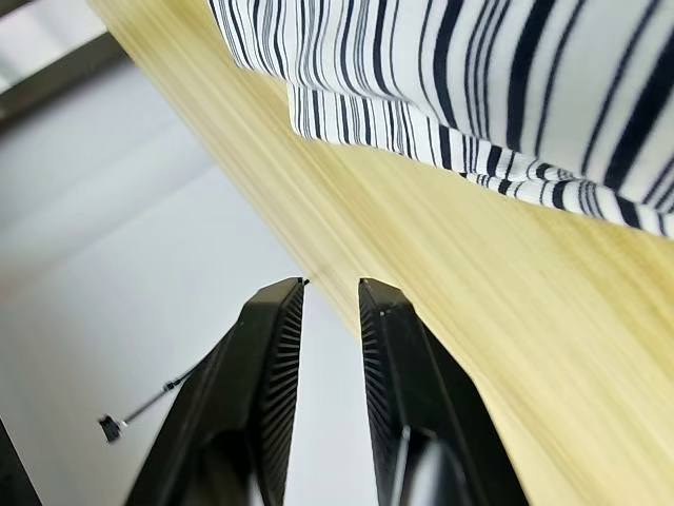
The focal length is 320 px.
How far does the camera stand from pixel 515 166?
0.351 feet

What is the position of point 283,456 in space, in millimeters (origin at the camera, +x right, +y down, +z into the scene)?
(-12, 39, 67)

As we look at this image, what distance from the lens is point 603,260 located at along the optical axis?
0.331 ft

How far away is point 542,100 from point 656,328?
0.08 m

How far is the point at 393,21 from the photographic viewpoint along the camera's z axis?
85 millimetres

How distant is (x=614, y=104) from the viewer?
0.195 feet

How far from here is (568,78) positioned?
6.3 cm

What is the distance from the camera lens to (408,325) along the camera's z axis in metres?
0.07

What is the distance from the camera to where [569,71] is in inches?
2.44

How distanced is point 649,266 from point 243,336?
11.0 cm

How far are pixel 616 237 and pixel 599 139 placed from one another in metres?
0.04

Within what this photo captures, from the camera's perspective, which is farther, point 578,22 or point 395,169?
point 395,169

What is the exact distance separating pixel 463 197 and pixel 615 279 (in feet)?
0.20

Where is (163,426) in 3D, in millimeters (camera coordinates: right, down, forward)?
(-30, 27, 54)

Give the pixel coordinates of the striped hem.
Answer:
(474, 96)

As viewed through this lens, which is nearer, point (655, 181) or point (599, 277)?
point (655, 181)

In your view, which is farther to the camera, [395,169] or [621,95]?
[395,169]

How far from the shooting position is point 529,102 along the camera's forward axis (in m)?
0.07
